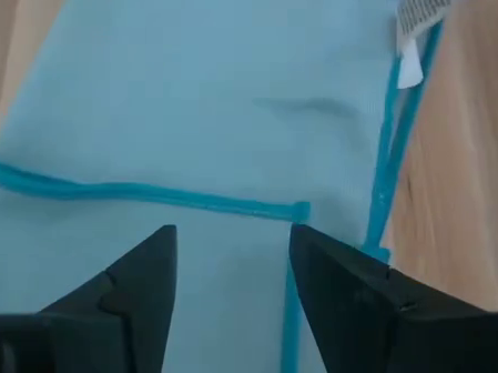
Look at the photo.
Find the distance between the white tag at <412, 69> and the camera. -> The white tag at <412, 69> sits 173 mm from the camera.
In the image from the wrist camera, what shift lines the gripper up on the white tag at <412, 69>? -> For a straight-on approach to the white tag at <412, 69>, shift the end effector 92 mm to the right and 43 mm up.
